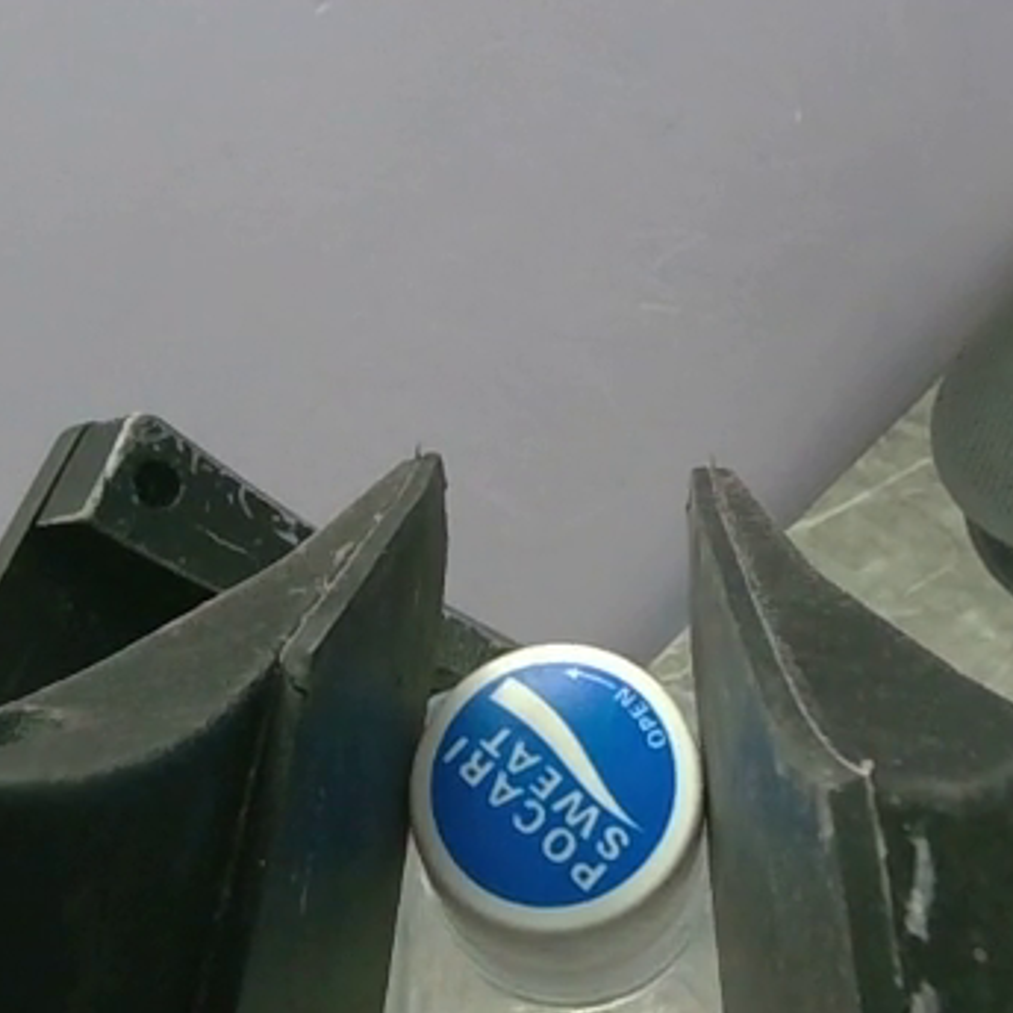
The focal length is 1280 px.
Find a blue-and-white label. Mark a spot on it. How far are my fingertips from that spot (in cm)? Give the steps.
Where the fingertips would meet: at (559, 490), depth ≈ 14.9 cm
Blue-and-white label: at (555, 775), depth ≈ 12.2 cm
Ahead = object depth - fingertip depth = 12.2 - 14.9 = -2.7 cm
Right of the fingertips ≈ 0.1 cm
Down from the fingertips ≈ 2.4 cm
Distance = √(ahead² + right² + down²) = √((-2.7)² + 0.1² + 2.4²) = 3.6 cm
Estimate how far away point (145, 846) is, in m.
0.06
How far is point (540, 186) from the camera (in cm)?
64.3
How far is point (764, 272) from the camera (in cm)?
73.7
